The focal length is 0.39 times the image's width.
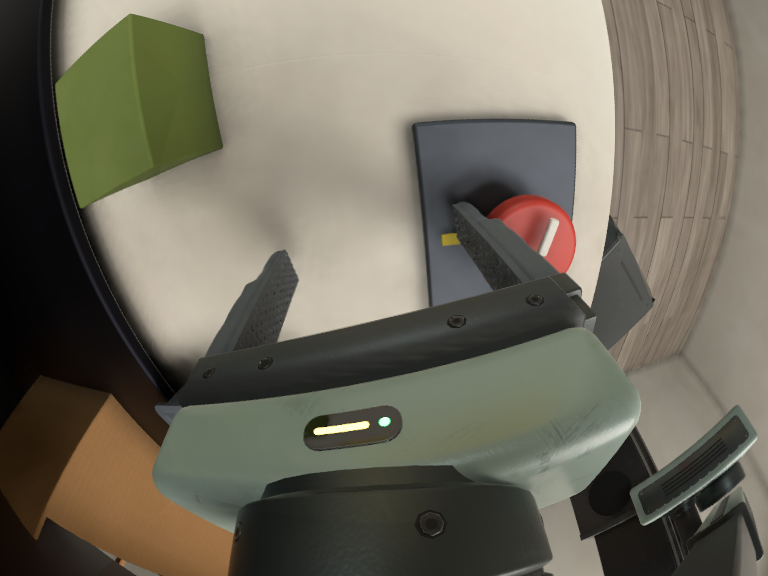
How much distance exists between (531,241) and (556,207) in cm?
2.4

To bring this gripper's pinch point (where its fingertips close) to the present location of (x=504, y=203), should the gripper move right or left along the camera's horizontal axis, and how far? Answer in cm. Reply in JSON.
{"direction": "right", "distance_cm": 7.4}

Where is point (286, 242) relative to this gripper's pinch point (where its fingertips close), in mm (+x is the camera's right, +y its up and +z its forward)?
(-63, 5, 22)

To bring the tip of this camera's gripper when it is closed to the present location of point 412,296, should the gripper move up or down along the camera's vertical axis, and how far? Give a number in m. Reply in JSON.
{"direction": "down", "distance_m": 0.034}

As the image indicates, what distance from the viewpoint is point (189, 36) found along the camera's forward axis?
11.0 cm

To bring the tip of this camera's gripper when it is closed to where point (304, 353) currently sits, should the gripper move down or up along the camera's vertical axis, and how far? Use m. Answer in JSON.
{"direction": "down", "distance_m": 0.045}

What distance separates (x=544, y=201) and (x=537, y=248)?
0.027 meters

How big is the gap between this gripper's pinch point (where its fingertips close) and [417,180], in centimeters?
5.0

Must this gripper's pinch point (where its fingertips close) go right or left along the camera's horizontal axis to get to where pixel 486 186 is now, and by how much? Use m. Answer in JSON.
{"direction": "right", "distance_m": 0.071}

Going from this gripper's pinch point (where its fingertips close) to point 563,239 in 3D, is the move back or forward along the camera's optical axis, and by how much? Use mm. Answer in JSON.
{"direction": "back", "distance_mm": 34}

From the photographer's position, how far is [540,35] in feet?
0.408

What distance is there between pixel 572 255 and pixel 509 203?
5.3cm

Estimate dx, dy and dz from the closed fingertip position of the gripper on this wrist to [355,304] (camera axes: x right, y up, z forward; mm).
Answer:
(-14, -41, 49)

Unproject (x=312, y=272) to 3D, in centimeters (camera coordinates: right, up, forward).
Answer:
(-5.3, 1.2, 21.8)

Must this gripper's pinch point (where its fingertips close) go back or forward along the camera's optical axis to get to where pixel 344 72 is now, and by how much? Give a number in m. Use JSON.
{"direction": "back", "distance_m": 0.037}

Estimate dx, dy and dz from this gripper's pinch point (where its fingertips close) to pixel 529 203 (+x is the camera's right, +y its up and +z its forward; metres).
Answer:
(0.085, 0.017, -0.042)

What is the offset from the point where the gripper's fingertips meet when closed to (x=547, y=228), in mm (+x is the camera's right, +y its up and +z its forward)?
(93, 3, -45)

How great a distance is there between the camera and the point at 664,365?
1.345 m

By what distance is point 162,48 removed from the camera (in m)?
0.091

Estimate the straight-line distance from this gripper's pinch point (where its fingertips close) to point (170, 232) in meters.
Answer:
0.171
